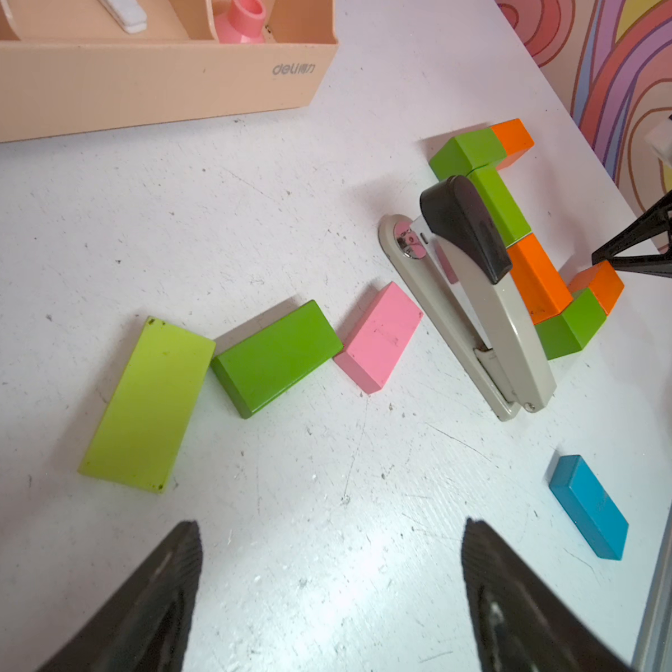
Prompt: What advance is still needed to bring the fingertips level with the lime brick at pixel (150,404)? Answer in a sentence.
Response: Projected onto the approach axis, the distance from the fingertips to the lime brick at pixel (150,404) comes to 5.4 cm.

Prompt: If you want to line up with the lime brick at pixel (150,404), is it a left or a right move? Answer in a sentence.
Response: From the hand's current position, the lime brick at pixel (150,404) is to the left.

